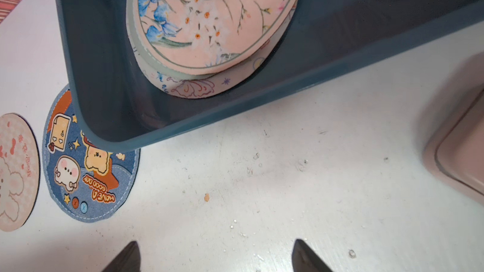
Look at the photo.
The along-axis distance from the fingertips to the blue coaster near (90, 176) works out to 147 millimeters.
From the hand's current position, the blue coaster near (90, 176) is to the left.
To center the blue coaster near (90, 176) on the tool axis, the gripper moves 166 millimeters to the left and 71 millimeters down.
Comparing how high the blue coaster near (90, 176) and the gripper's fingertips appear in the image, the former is higher.
